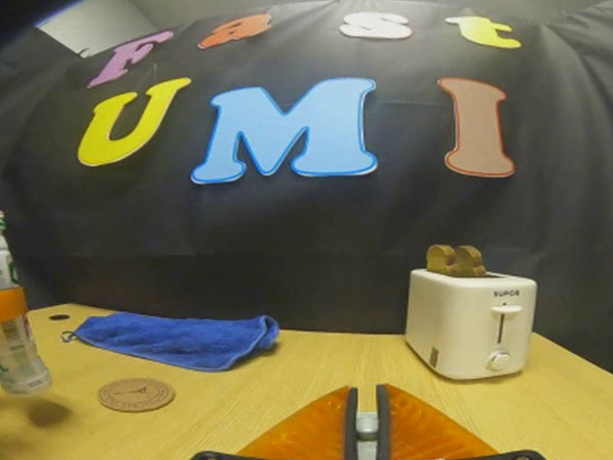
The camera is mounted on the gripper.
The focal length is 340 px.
I'd like to know the distance between the spot at pixel (538,421) and the spot at pixel (391,55).
Options: 277 millimeters | 475 millimeters | 816 millimeters | 161 millimeters
816 millimeters
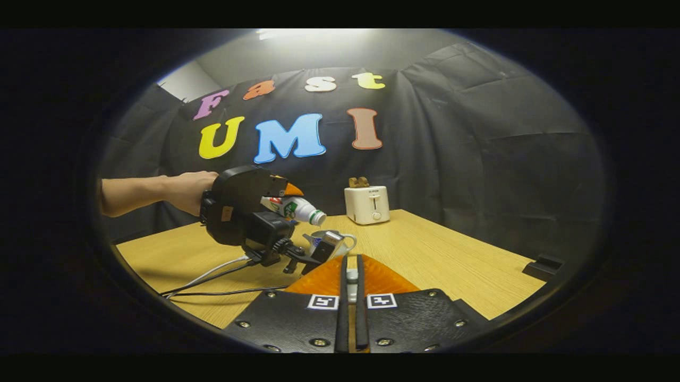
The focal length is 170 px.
I'd like to know the distance between the spot at pixel (314,119) and the spot at pixel (462,98).
Options: 452 millimeters | 252 millimeters | 812 millimeters
812 millimeters
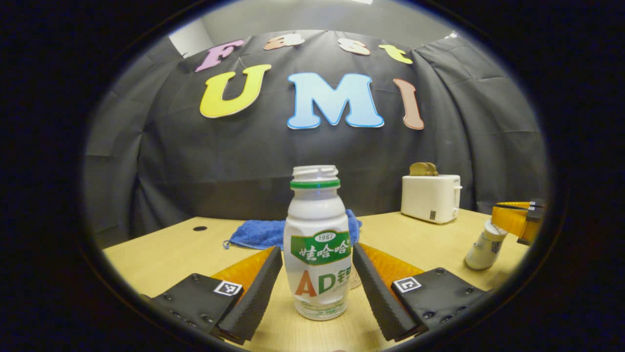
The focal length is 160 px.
I'd like to know the distance between the spot at pixel (384,111) and the spot at pixel (349,141).
Options: 375 millimeters | 613 millimeters | 229 millimeters
229 millimeters
